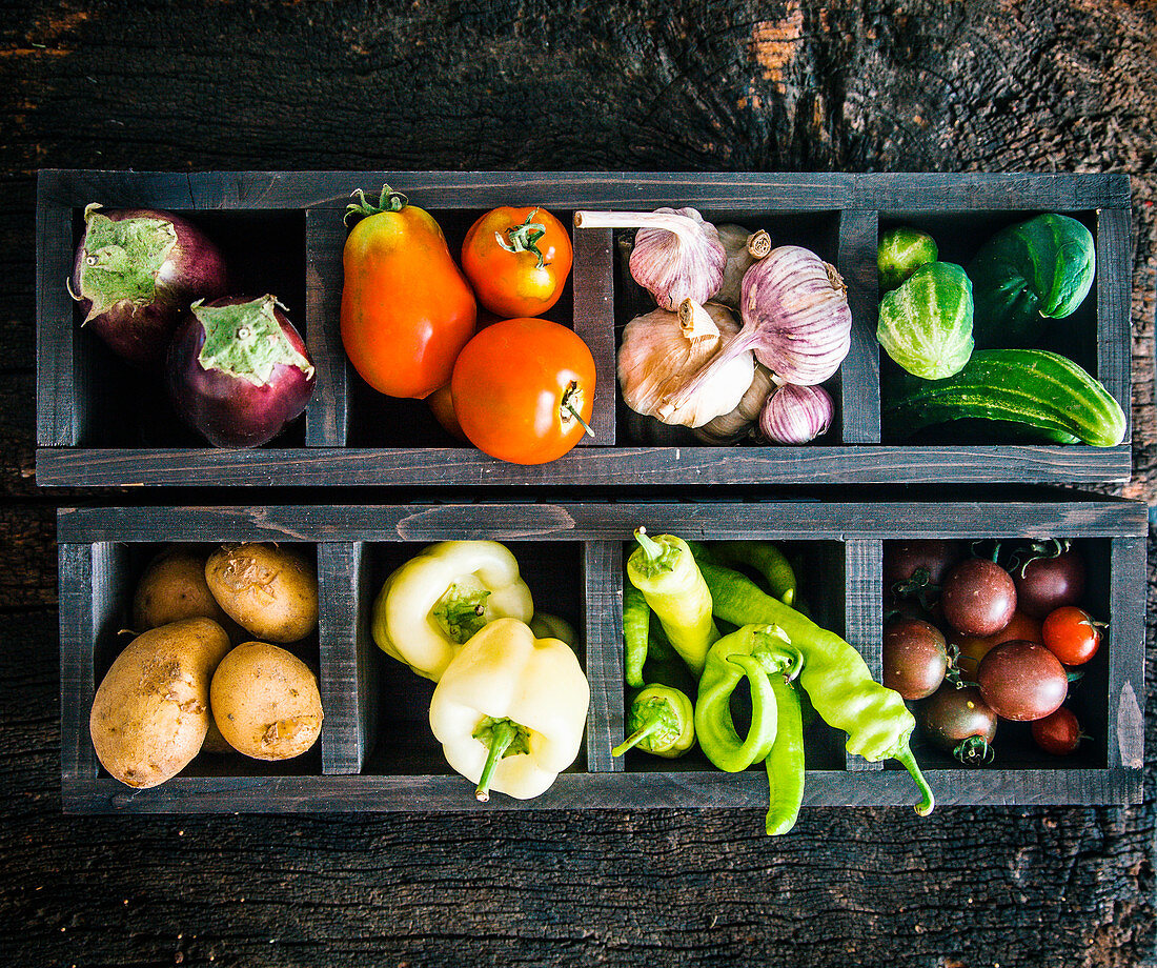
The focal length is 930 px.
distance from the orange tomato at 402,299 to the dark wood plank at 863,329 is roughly 21cm
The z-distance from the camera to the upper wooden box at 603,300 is 43cm.
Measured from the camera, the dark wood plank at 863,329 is 43cm away.
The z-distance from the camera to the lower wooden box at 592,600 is 44cm.
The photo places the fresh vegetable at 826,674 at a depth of 42cm.
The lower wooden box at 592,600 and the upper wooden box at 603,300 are 14cm apart.
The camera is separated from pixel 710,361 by 42cm.
